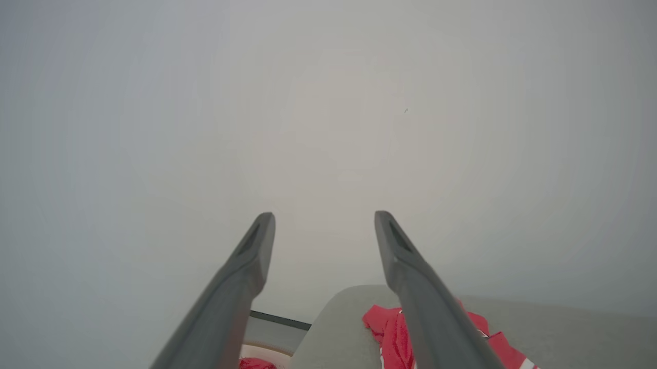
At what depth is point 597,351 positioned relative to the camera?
0.940 ft

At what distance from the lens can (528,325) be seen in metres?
0.345

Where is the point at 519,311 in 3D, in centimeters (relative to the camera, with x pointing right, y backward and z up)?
(29.5, -37.4, -20.7)

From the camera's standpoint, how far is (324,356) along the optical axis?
0.358m

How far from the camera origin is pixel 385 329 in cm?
30.6

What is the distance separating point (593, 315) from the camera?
1.129 feet

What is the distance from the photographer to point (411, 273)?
72mm

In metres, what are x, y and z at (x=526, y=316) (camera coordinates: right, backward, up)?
(0.297, -0.362, -0.208)

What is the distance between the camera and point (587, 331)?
318 millimetres

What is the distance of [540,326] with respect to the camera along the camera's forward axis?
340 millimetres

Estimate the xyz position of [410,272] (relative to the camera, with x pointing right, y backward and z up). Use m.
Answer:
(0.024, -0.073, -0.028)

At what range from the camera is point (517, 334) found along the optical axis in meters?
0.333
